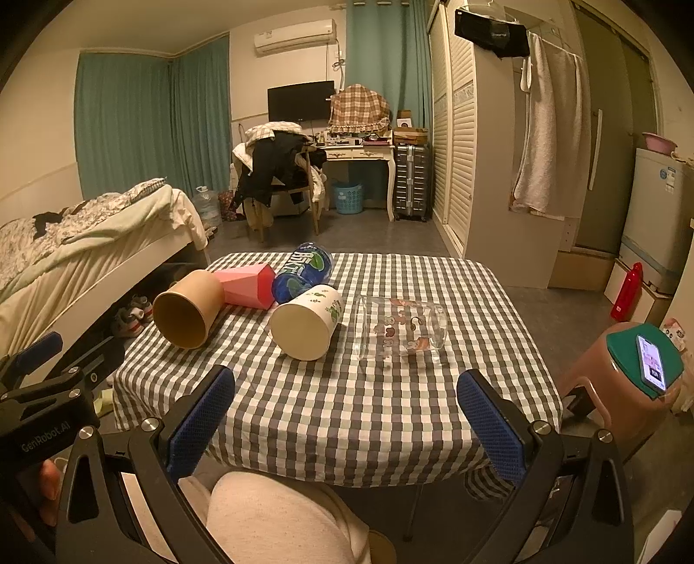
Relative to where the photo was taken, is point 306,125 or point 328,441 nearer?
point 328,441

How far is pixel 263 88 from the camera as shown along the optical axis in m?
2.248

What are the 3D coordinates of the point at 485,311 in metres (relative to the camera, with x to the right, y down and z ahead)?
(0.211, 0.030, 0.370)

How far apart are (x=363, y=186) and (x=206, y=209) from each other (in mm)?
1675

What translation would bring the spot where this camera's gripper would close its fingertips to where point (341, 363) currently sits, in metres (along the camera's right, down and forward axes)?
(-0.008, 0.044, 0.167)

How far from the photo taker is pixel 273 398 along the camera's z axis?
254 millimetres

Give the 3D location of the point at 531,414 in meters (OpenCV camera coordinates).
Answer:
(0.194, 0.129, 0.211)

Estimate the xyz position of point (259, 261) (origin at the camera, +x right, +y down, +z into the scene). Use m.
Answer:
(-0.185, -0.064, 0.540)

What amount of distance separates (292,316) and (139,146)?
11.566 ft

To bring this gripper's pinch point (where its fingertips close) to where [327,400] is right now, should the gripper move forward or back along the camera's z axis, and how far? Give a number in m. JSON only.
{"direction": "forward", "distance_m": 0.124}

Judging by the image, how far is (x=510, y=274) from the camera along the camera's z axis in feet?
4.392

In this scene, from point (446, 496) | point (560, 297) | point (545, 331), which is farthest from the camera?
point (560, 297)

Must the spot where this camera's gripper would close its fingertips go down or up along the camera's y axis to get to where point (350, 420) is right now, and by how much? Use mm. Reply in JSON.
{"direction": "down", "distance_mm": 84}

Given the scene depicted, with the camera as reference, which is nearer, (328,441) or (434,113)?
(328,441)

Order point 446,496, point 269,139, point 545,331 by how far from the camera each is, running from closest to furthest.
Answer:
point 446,496 < point 545,331 < point 269,139

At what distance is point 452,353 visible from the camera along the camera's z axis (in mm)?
304

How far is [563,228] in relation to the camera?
114.9 centimetres

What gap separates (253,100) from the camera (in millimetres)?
2346

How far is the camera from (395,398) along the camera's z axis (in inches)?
10.00

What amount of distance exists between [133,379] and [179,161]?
3.820 m

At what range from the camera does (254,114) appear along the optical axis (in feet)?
8.014

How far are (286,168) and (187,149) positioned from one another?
2.453 meters

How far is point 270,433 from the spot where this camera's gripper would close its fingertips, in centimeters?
15.5

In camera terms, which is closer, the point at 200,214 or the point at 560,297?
the point at 560,297

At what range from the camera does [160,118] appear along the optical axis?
2.281m

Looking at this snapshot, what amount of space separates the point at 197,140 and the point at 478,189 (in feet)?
11.204

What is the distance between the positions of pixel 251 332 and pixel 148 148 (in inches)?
140.09
